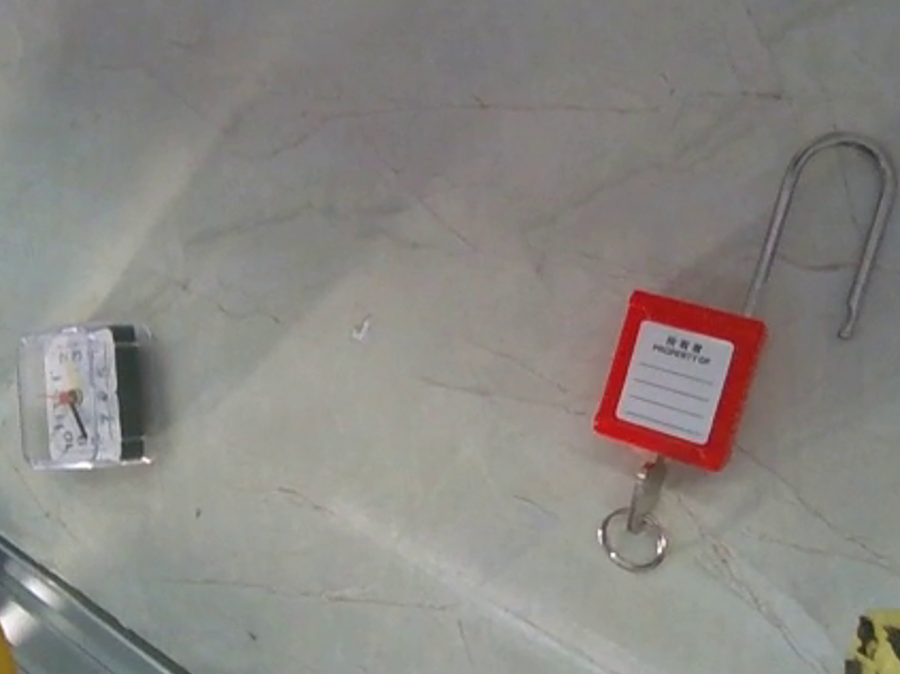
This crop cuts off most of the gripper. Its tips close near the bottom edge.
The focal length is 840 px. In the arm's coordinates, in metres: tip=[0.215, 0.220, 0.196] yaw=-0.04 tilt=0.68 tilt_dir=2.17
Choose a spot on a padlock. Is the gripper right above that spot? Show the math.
Padlock: pixel (686, 360)
Going straight down, the gripper lands at: (684, 493)
Error right in the picture: about 0.004 m
Error up in the picture: about 0.040 m
Picture right, in the arm's axes = (cos(yaw), sin(yaw)) = (cos(-0.04), sin(-0.04)) = (0.999, -0.040)
Picture up, in the arm's axes = (-sin(yaw), cos(yaw)) = (0.040, 0.999)
Move = error right * picture right + error up * picture up = 0.004 * (0.999, -0.040) + 0.040 * (0.040, 0.999) = (0.006, 0.040) m
Goal = tip + move = (0.215, 0.220) + (0.006, 0.040) = (0.221, 0.260) m
Length of the move = sqrt(0.006^2 + 0.040^2) = 0.040 m
Lined up (within 0.02 m)? 0.040 >= 0.02, so no
